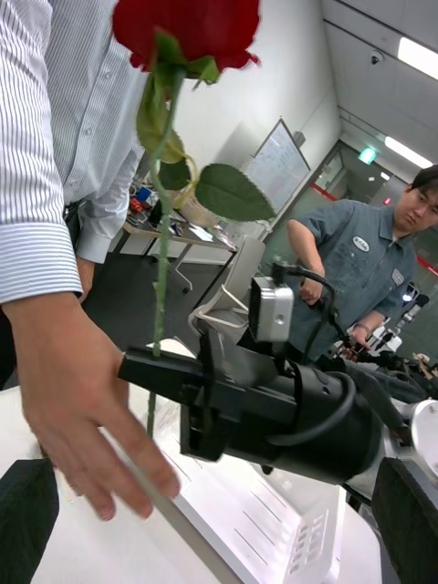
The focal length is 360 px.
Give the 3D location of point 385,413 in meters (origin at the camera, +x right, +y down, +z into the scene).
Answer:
(0.131, 0.095, 0.276)

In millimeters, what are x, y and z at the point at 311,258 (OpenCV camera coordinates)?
(333, -118, 1261)

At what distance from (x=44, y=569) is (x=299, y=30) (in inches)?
157.00

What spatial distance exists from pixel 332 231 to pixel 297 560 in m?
1.048

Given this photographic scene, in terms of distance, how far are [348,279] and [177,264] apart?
2648 mm

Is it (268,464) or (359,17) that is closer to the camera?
(268,464)

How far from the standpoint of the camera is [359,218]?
52.17 inches

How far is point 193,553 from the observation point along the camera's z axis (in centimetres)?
53.4

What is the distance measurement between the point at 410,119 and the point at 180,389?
16.031ft

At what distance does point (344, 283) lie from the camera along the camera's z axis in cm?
134.2

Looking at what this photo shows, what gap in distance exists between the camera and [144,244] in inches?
140.62

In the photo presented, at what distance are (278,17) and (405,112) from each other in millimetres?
1996

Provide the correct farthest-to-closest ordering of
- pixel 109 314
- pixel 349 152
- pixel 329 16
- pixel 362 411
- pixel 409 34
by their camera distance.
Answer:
pixel 349 152, pixel 329 16, pixel 409 34, pixel 109 314, pixel 362 411

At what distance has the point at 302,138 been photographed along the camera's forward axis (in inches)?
180.26

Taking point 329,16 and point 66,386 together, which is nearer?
point 66,386

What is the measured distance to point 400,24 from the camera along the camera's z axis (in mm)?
2822

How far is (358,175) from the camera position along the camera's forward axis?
5.517 m

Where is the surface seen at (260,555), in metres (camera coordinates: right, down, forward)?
(0.073, 0.442, 0.594)

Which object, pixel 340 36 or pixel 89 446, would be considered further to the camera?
pixel 340 36

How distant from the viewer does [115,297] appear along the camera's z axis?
8.699ft

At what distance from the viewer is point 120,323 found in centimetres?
242.4

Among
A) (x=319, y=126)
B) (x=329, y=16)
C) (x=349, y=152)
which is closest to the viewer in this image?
(x=329, y=16)

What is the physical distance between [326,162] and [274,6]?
3177 mm
